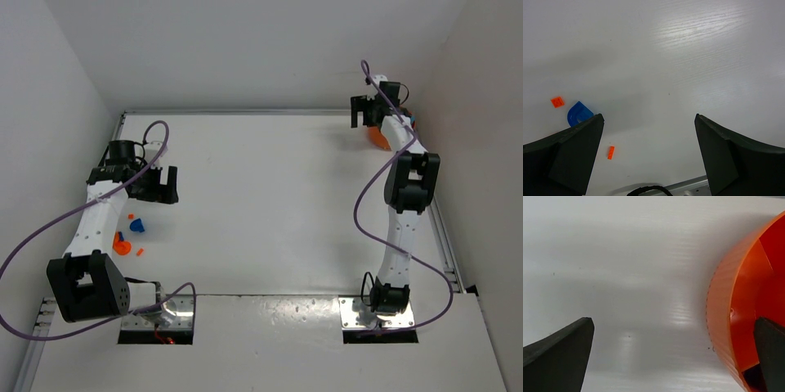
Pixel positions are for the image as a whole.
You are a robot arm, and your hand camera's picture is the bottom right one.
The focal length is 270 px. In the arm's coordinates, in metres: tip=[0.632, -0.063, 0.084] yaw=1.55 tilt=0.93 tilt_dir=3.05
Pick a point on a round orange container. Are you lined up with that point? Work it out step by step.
Round orange container: at (728, 302)
Going straight down, the gripper lands at: (665, 316)
Gap right in the image ≈ 0.031 m
Gap up in the image ≈ 0.012 m
Image right, in the arm's axes = (cos(yaw), sin(yaw)) = (cos(1.55), sin(1.55)) = (0.021, 1.000)
Image up, in the arm's axes = (-sin(yaw), cos(yaw)) = (-1.000, 0.021)
Move = gap right * image right + gap up * image up = 0.031 * (0.021, 1.000) + 0.012 * (-1.000, 0.021) = (-0.011, 0.031) m
Target = tip + move = (0.632, -0.063) + (-0.011, 0.031) = (0.621, -0.032) m
Distance to move = sqrt((-0.011)^2 + 0.031^2) = 0.033 m
Lined up (within 0.02 m)? 0.033 >= 0.02, so no
